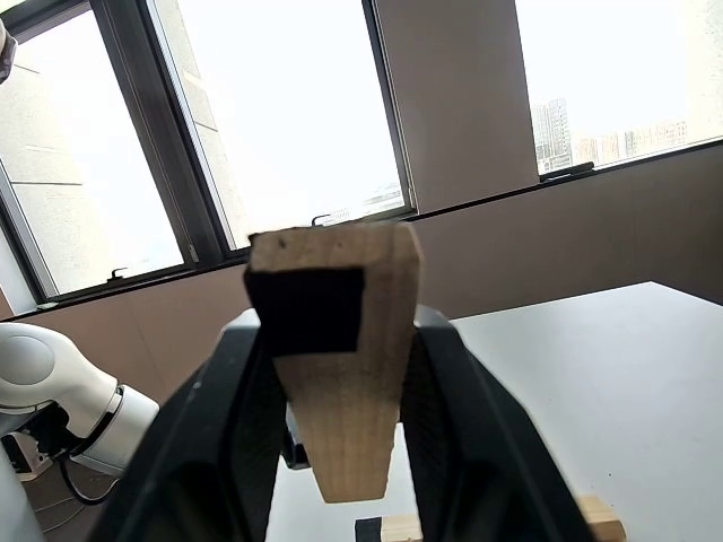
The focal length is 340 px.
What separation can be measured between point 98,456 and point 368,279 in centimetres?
36.3

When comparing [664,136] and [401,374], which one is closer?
[401,374]

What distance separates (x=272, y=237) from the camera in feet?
0.22

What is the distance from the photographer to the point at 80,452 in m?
0.30

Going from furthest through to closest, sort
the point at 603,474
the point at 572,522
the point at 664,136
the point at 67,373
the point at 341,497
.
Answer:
1. the point at 664,136
2. the point at 603,474
3. the point at 67,373
4. the point at 341,497
5. the point at 572,522

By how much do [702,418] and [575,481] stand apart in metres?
0.18

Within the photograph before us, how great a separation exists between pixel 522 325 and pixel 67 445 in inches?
29.40

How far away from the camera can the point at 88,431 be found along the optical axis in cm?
29.7

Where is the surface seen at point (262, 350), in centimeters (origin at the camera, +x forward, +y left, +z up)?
(7.3, 1.9, -1.3)

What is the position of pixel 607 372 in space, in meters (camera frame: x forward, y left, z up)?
(0.515, -0.386, -0.122)

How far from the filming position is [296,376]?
0.263ft

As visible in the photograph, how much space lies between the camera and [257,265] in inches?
2.53

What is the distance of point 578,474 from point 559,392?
152mm

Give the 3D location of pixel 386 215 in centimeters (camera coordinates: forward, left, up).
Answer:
(155.9, -16.7, 34.5)

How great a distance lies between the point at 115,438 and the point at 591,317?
78.6 centimetres

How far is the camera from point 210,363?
0.07m

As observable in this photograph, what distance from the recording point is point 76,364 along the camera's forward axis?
291 millimetres

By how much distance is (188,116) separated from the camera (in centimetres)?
161.5

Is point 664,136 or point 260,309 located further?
point 664,136

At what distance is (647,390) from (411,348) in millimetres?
555

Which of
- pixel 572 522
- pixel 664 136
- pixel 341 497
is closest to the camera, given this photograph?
pixel 572 522

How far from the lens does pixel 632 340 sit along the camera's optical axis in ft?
1.88
